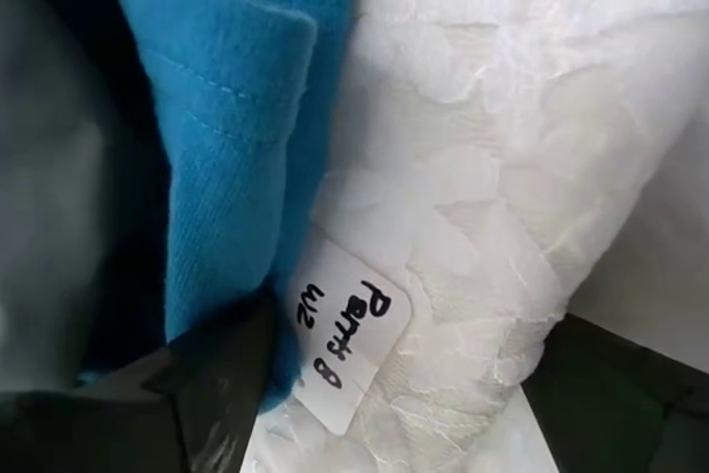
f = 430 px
Facing the same way as the lens, would the grey cloth at pixel (37, 178) be off to your left or right?
left
Which half of the frame is the better place to drop a tool that must not touch the part of the grey cloth at pixel (37, 178), left or right?
right
